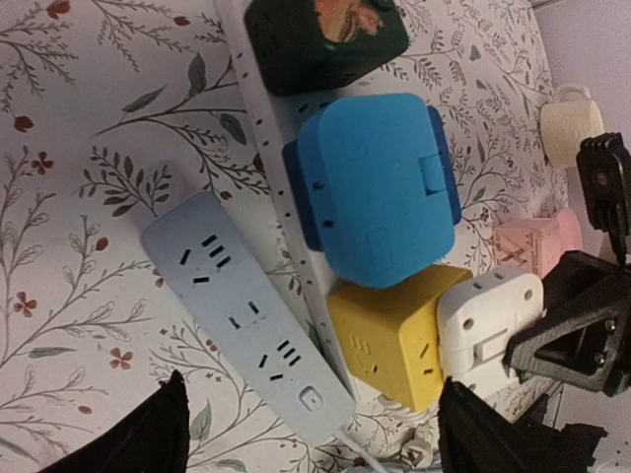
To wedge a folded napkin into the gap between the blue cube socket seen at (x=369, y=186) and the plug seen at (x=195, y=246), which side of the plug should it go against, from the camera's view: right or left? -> right
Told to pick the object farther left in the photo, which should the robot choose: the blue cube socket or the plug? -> the plug
